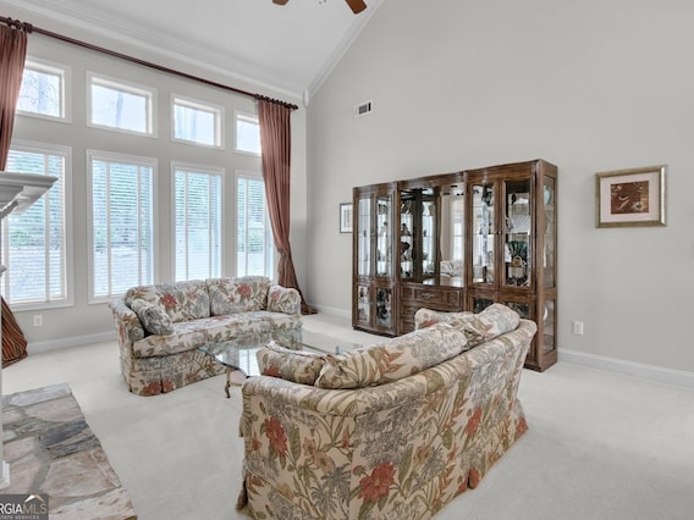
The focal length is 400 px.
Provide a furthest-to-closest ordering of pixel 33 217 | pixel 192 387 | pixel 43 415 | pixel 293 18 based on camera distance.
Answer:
1. pixel 293 18
2. pixel 33 217
3. pixel 192 387
4. pixel 43 415

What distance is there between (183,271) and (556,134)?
4959 mm

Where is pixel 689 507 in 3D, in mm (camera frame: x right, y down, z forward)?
(1628, 1175, 1827)

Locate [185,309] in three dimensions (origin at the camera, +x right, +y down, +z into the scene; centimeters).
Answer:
(-171, 52, 427)

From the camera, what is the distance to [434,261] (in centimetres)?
509

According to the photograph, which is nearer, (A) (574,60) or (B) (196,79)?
(A) (574,60)

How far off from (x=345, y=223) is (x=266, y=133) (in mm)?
1912

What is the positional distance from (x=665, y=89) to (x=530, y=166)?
1.23 meters

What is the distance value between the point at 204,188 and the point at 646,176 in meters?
5.31

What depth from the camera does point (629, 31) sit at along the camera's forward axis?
3550 mm

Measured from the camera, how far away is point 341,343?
339 centimetres

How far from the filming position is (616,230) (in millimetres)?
3692

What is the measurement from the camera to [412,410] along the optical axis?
152 centimetres

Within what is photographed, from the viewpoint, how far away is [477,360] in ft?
5.82

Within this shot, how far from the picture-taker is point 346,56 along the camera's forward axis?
6.35 m

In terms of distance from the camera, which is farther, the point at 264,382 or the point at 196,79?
the point at 196,79

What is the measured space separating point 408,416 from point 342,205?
5176 mm

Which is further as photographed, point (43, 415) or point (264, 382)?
point (43, 415)

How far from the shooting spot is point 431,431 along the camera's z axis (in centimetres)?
166

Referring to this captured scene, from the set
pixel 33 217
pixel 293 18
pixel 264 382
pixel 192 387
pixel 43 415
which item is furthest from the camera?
pixel 293 18

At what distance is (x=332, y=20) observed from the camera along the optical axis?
584 cm

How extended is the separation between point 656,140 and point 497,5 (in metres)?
2.33

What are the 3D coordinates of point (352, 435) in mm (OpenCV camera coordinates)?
(21, 608, 1378)
